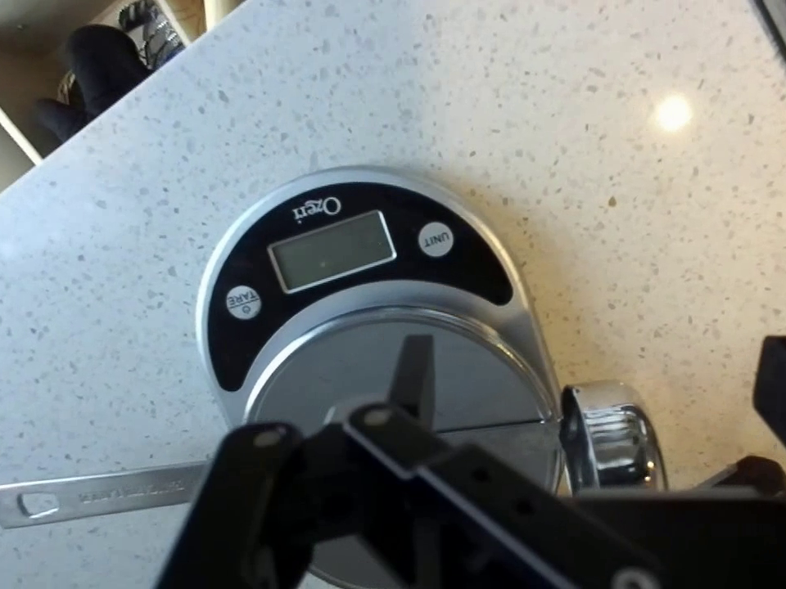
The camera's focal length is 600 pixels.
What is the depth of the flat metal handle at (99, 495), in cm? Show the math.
Physical span: about 1.8 cm
Edges: (97, 474), (101, 514)
Apparent span = sqrt((101 - 97)^2 + (514 - 474)^2) = 40 px
Distance from the camera = focal length * physical span / apparent span = 600 * 1.8 / 40 = 27.0 cm
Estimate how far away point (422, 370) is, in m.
0.137
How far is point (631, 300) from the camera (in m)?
0.294
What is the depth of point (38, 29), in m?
0.872
